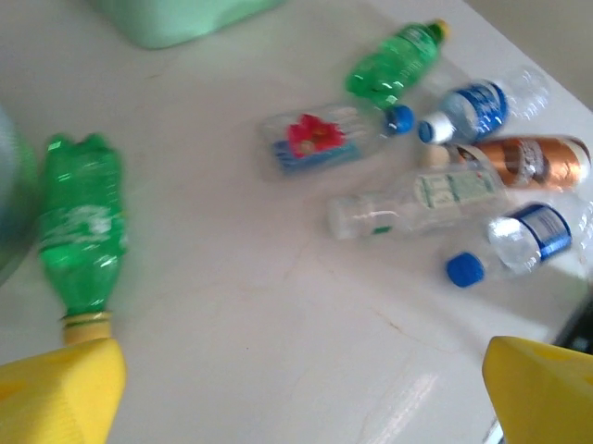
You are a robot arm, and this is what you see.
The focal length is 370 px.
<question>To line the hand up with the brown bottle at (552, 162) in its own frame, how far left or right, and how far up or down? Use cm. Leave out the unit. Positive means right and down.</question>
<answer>[25.6, 3.2]</answer>
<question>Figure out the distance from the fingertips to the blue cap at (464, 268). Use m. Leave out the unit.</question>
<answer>0.284</answer>
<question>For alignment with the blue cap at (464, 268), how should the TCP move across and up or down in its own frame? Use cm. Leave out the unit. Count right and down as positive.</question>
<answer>[15.1, 11.1]</answer>
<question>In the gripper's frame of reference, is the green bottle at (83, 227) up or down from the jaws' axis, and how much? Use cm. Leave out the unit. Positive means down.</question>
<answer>4.2</answer>
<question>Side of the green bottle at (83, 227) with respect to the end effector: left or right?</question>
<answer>left</answer>
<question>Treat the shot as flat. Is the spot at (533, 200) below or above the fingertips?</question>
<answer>above</answer>
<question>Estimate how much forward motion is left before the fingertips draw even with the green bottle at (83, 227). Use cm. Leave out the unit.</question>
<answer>15.8</answer>
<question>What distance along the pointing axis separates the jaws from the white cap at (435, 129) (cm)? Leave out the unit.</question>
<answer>30.7</answer>
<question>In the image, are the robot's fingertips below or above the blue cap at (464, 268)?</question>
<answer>below</answer>
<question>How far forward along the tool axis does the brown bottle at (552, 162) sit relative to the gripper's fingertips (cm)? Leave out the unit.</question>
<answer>28.9</answer>
